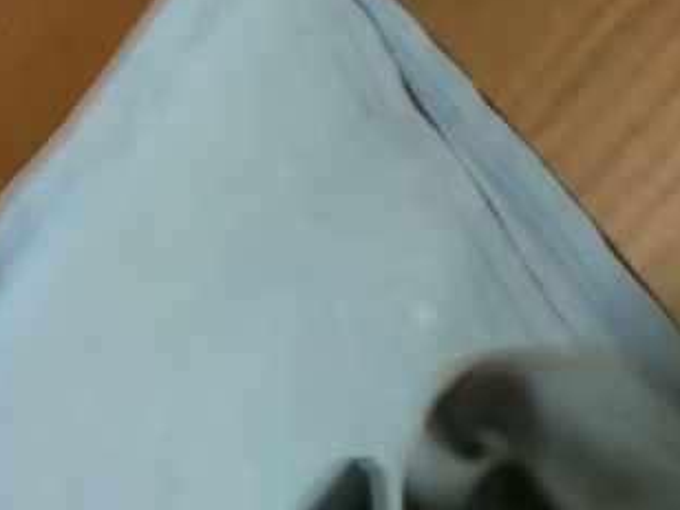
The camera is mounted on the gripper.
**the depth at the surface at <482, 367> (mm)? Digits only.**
209

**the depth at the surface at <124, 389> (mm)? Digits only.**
298

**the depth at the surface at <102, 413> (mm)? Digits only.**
305

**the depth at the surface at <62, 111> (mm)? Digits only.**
330

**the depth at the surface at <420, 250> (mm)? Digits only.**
224

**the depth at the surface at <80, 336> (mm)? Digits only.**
315

